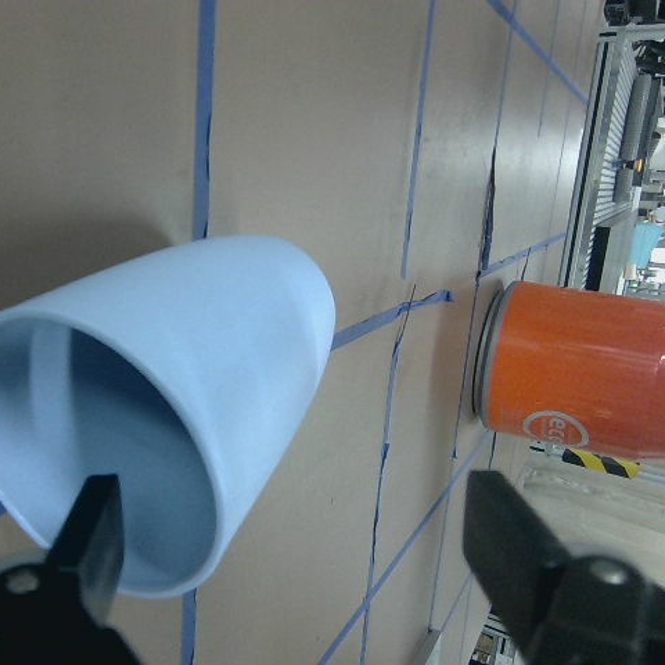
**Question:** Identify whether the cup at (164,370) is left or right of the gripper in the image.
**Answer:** Left

